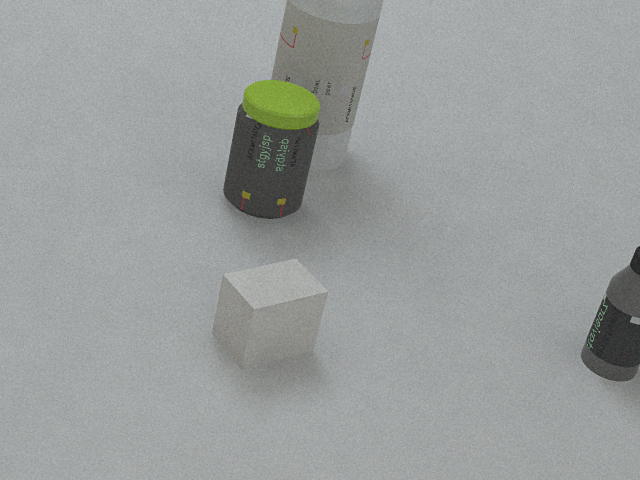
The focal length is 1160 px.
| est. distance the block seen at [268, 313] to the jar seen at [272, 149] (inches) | 8 |
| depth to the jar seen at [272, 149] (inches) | 39 |
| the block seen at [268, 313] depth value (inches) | 33 |
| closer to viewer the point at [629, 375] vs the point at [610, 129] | point at [629, 375] |
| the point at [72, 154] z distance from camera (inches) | 42 |
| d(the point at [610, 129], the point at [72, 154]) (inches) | 25 |
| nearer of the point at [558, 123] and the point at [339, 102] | point at [339, 102] |
